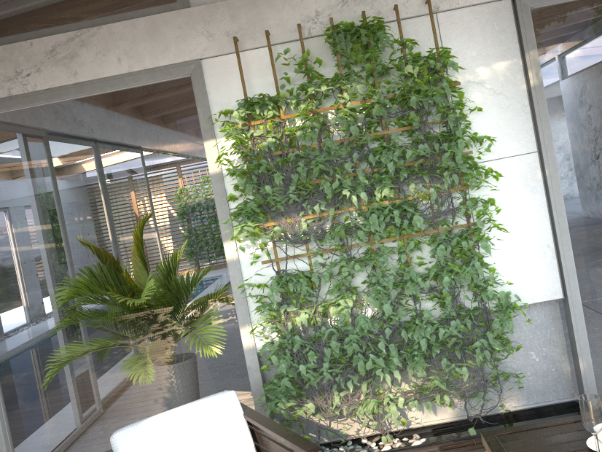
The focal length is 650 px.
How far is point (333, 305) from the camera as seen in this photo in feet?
12.9

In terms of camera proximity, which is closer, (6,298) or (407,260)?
(407,260)

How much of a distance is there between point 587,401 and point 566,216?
1.70 m

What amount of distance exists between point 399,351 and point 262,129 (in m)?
1.63

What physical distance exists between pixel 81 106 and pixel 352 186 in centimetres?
182

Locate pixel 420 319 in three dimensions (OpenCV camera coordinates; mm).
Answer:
(728, 571, 3952)

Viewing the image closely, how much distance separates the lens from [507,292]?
388 centimetres

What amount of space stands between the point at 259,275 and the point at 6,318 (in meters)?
1.69

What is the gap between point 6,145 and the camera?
13.8 feet

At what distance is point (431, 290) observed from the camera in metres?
4.10

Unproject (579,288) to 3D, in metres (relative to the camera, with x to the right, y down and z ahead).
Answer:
(1.74, 0.39, 4.04)

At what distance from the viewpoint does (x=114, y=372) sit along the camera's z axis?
4275 mm

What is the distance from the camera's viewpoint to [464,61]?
399 cm

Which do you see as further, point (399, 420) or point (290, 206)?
point (399, 420)

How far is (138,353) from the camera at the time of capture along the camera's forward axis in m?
4.26

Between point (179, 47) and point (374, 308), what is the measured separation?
81.2 inches

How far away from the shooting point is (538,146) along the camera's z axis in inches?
159

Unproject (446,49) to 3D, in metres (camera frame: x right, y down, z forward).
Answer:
(0.88, -1.06, 3.86)

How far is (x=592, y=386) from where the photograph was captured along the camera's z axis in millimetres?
4073

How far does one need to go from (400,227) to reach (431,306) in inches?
22.6
